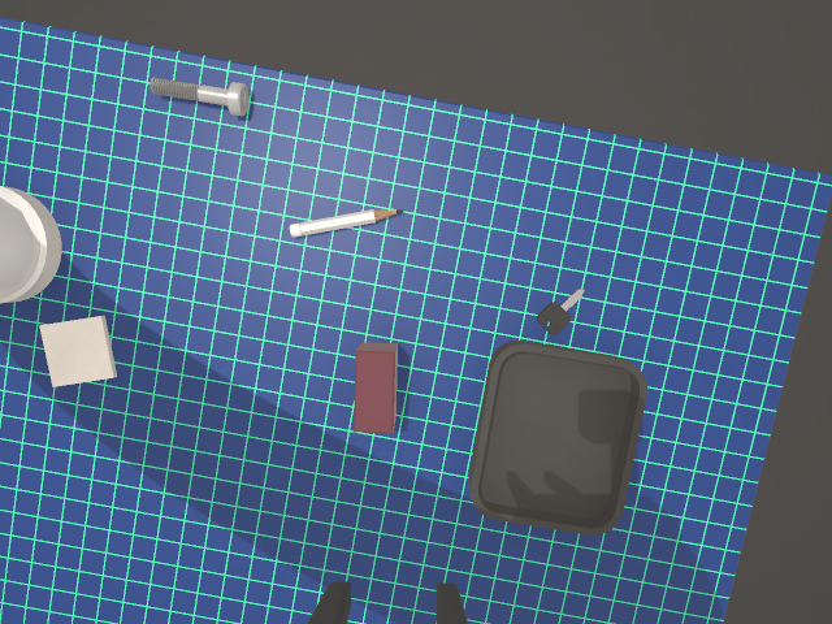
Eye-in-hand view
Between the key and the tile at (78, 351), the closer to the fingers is the key.
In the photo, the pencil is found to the left of the gripper.
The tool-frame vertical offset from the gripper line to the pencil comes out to 107 mm up.
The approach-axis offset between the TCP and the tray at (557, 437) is 311 mm.
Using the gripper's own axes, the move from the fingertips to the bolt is 159 mm to the left, 198 mm up and 289 mm forward.
